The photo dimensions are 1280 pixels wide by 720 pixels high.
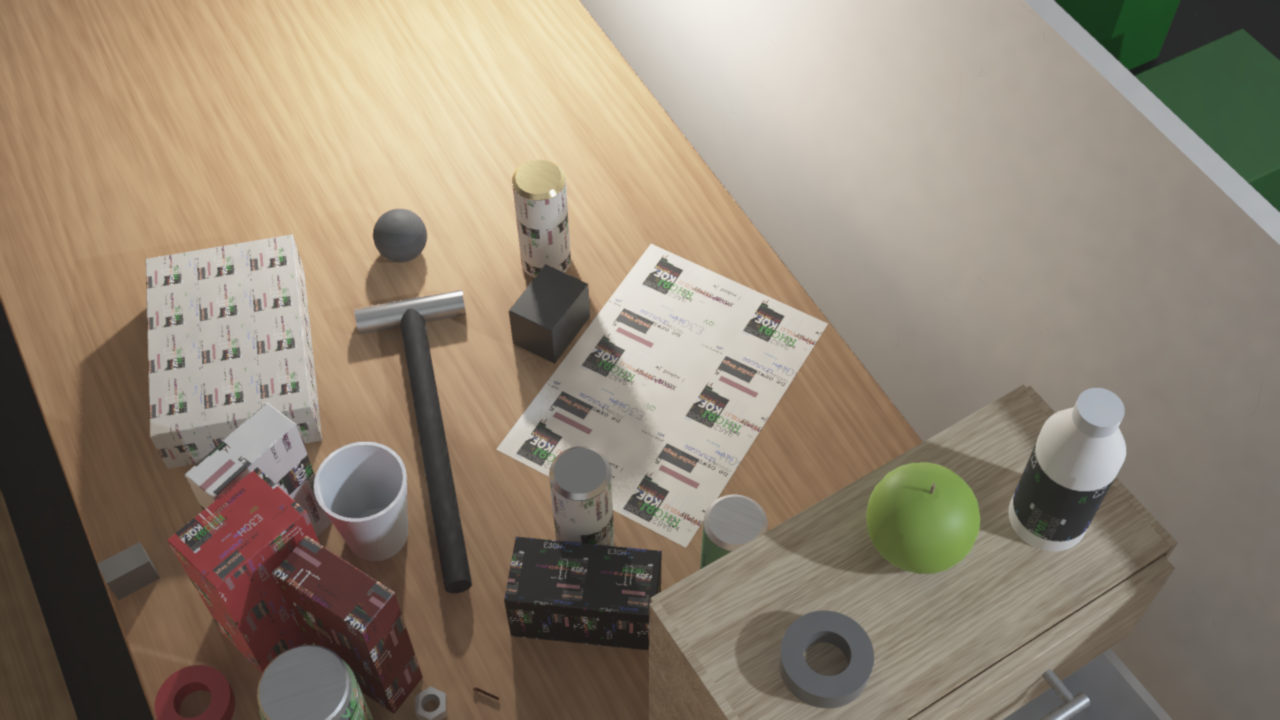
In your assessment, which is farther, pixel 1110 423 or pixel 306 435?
pixel 306 435

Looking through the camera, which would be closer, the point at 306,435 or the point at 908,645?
the point at 908,645

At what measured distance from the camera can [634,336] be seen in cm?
144.3

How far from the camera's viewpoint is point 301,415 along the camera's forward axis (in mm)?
1331

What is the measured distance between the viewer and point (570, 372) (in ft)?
4.651

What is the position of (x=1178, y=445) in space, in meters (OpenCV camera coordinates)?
(0.434, 0.069, 1.142)

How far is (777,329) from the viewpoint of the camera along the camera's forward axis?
1.447m

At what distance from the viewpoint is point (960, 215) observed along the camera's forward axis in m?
1.299

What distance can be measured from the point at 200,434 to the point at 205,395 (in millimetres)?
38

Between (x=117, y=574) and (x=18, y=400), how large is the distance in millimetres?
1219

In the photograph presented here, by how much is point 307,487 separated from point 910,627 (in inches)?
22.01

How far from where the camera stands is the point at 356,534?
4.065 ft

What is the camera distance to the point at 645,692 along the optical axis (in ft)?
4.021

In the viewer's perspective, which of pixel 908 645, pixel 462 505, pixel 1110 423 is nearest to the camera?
pixel 1110 423

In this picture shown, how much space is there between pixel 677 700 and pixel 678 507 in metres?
0.308

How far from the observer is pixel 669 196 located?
1.551m

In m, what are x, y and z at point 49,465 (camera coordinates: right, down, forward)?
(-0.942, 0.168, 2.258)

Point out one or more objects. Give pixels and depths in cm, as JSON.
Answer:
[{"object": "bottle", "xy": [1069, 472], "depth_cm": 92.5}]
